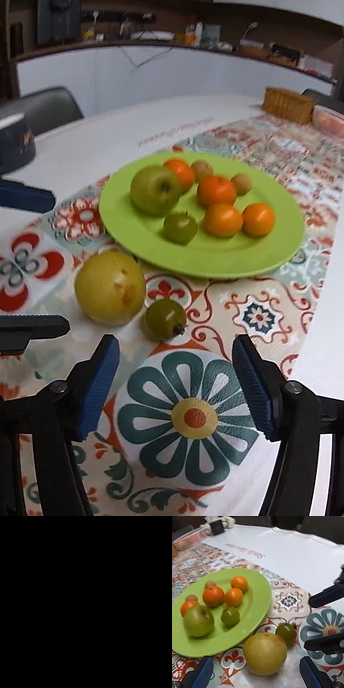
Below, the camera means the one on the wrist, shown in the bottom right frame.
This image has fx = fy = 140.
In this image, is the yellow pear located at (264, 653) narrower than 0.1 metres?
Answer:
yep
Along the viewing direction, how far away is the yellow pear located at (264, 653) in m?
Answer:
0.131 metres
